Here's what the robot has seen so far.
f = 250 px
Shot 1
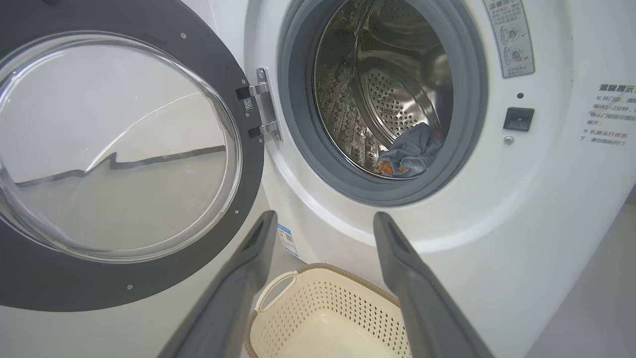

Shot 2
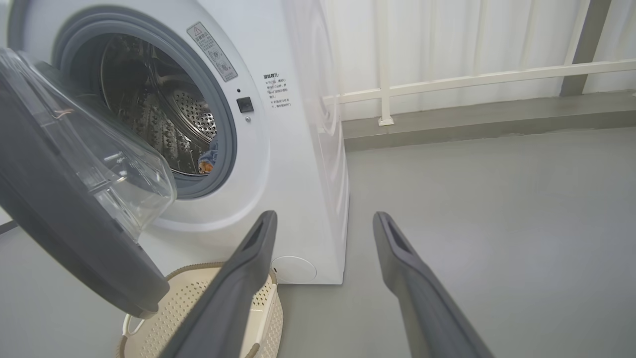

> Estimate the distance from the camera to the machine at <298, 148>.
15.7 inches
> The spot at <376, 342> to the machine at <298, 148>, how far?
16.6 inches
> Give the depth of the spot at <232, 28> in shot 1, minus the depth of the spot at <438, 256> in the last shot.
-8.6 inches
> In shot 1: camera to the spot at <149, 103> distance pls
15.1 inches
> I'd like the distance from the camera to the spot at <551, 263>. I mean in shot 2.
22.3 inches
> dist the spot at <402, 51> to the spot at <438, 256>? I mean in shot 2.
39.3 inches
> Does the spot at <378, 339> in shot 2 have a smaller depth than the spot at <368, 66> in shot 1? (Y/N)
Y
